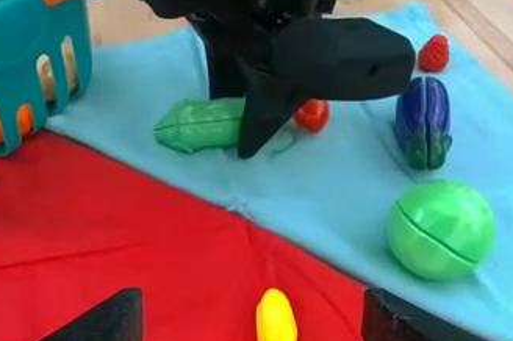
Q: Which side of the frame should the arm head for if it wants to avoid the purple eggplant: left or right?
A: Left
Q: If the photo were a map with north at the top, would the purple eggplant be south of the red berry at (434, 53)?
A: Yes
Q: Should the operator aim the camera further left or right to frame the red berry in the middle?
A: Right
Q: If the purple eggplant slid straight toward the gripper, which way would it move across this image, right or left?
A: Left
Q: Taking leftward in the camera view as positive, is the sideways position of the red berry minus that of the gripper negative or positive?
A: Negative
